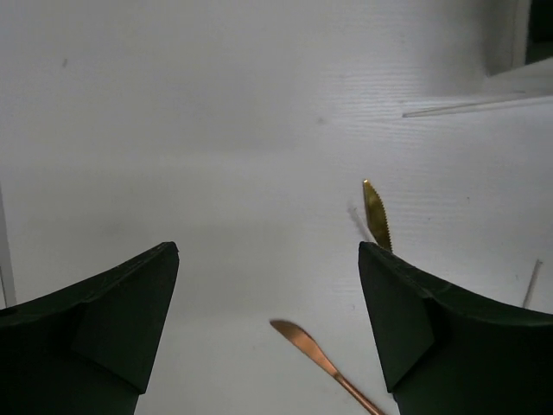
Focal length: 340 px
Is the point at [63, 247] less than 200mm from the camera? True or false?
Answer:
false
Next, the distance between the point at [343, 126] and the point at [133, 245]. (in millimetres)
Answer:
189mm
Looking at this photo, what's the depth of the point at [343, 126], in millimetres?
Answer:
255mm
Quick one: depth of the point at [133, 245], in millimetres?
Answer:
270mm
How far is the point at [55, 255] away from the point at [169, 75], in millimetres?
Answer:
170mm
